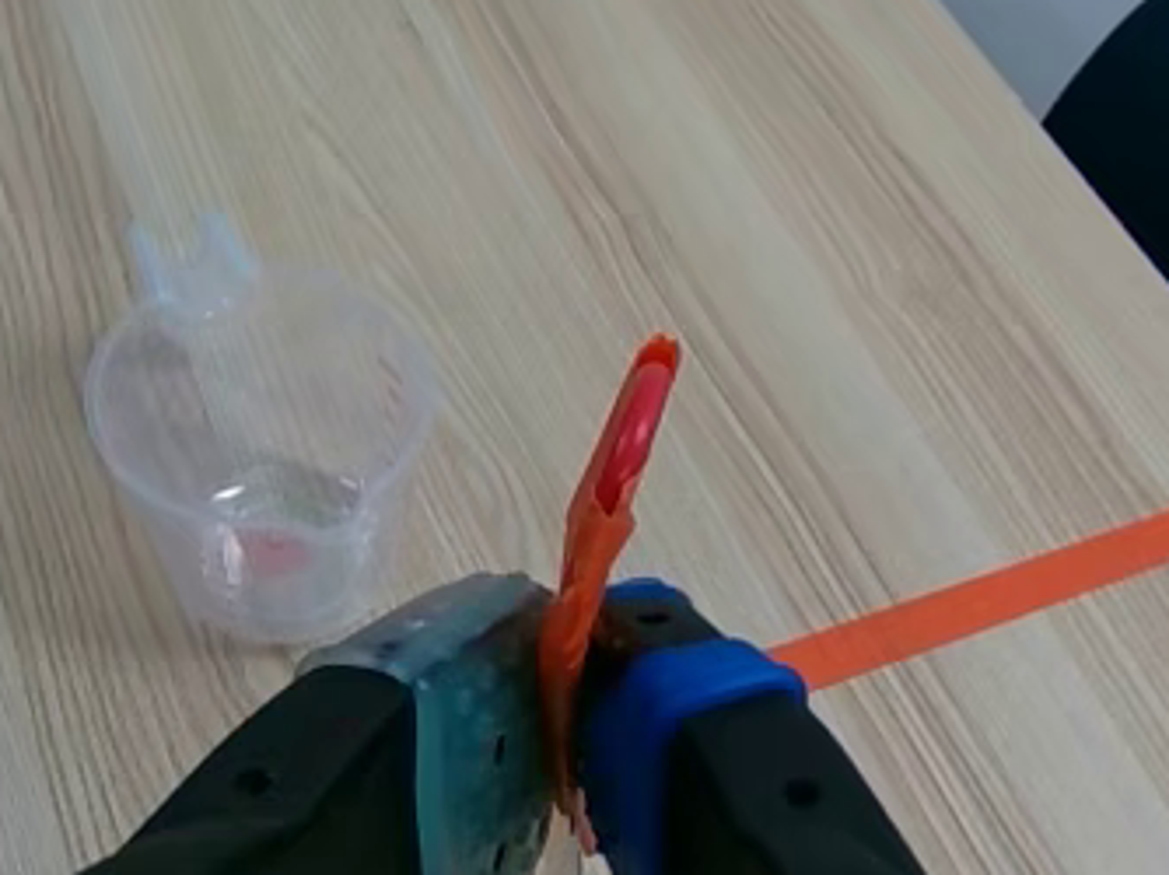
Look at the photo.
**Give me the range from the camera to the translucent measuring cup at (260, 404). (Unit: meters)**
0.456

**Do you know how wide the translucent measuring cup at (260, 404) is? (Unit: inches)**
3.6

